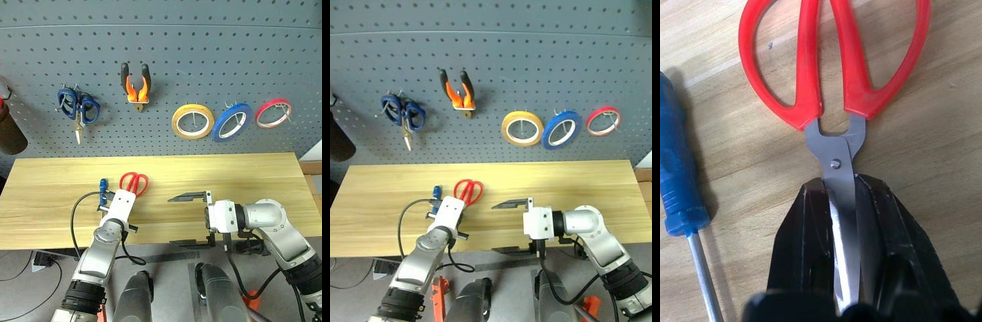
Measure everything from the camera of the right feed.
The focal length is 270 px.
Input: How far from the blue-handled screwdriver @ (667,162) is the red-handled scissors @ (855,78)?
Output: Approximately 9.2 cm
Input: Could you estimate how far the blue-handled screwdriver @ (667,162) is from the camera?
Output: Approximately 12.0 cm
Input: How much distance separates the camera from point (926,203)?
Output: Approximately 10.3 cm
